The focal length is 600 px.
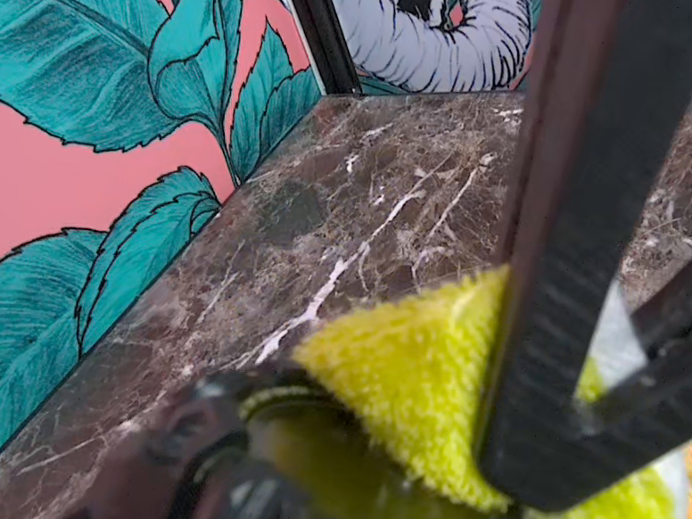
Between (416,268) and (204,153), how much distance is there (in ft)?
0.89

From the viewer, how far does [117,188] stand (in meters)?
0.55

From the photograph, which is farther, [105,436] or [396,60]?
[396,60]

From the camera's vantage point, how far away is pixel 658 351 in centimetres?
7.2

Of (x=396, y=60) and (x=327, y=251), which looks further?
(x=396, y=60)

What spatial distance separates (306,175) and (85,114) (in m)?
0.16

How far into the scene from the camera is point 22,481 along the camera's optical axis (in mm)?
404

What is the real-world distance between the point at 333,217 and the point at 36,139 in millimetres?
201

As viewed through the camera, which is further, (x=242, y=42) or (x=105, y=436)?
(x=242, y=42)

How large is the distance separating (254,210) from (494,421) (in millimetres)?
491

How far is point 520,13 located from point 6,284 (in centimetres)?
47.7

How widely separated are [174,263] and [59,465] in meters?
0.17

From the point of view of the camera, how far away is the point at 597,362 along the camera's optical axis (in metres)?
0.07

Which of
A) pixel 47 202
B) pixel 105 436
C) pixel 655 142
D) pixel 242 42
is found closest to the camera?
pixel 655 142

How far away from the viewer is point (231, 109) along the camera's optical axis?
2.073ft

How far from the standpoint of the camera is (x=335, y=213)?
19.87 inches

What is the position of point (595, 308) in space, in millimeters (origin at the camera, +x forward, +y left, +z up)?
(61, -27, -5)

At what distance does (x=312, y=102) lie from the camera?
2.384 ft

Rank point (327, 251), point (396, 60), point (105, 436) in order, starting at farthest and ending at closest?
point (396, 60) > point (327, 251) > point (105, 436)

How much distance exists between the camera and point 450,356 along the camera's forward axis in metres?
0.07

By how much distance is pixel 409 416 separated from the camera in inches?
2.87

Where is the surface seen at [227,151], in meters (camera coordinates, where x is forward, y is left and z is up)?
(0.631, 0.101, 0.094)

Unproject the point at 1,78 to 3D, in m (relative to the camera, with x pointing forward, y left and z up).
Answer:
(0.480, 0.211, 0.108)
